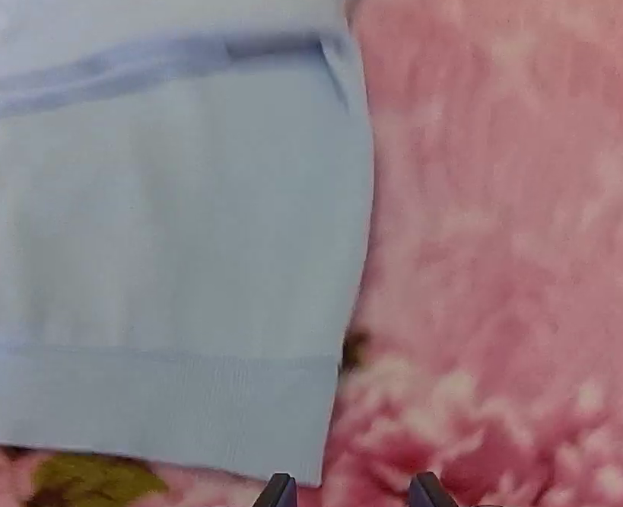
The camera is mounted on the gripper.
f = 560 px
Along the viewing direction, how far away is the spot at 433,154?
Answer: 30.7 cm from the camera.
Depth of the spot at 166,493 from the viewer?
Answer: It's 23.2 cm away.
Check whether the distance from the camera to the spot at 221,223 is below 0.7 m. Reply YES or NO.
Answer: YES
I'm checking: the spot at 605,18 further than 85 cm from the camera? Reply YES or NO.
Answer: NO
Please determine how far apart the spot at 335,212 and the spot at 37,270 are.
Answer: Just about 17.1 cm.
